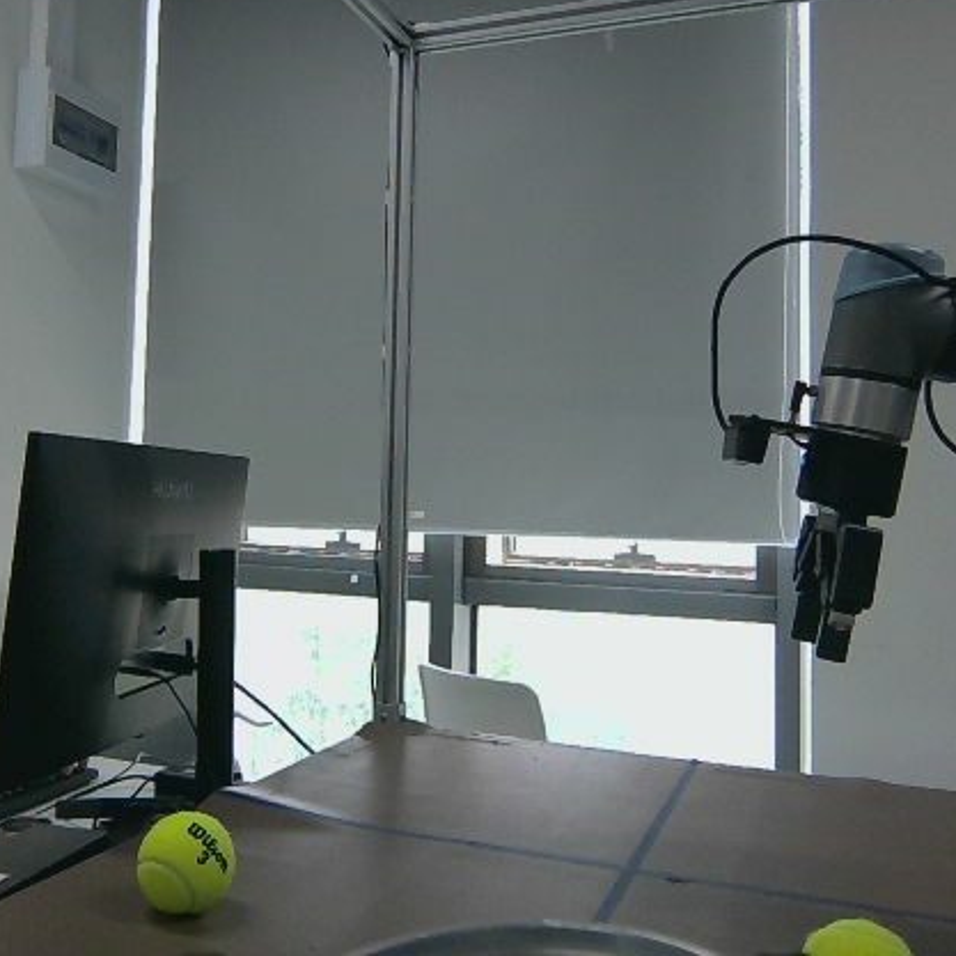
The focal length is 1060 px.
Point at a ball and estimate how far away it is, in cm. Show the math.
Location: (189, 853)
Opposite edges: (138, 863), (234, 863)
Span in pixels = 234 - 138 = 96 px
True span ≈ 6.7 cm
Distance from the camera = focal length · true span / span in pixels = 1060 · 6.7 / 96 = 74.0 cm
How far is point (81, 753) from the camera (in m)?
1.04
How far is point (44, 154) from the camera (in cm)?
248.6
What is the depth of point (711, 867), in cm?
87.9
